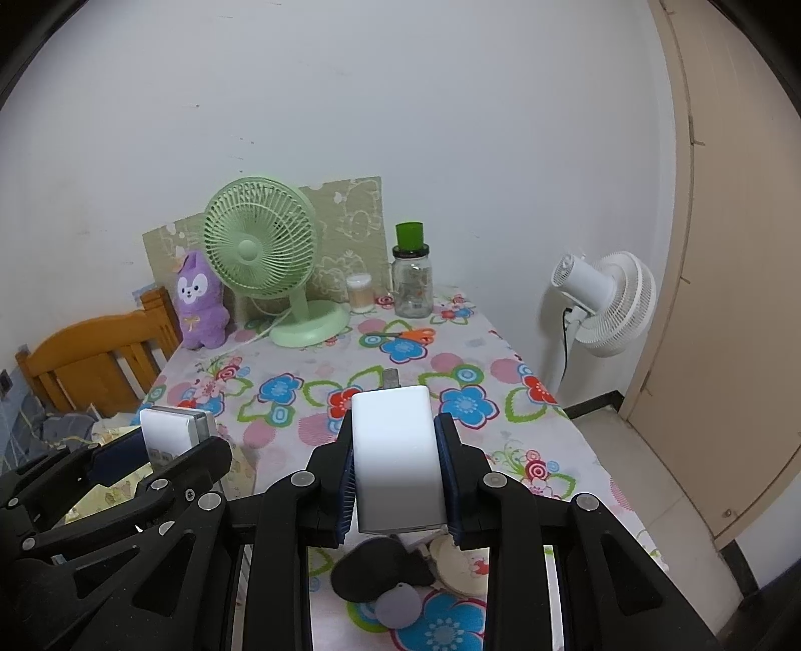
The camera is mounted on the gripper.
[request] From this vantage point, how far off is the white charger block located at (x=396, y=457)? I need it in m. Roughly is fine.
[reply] 0.09 metres
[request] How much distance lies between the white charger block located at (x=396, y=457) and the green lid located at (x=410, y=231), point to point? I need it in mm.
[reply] 512 millimetres
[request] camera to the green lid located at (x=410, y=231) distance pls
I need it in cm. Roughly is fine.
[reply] 54 centimetres
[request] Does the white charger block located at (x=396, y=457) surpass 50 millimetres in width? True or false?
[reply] False
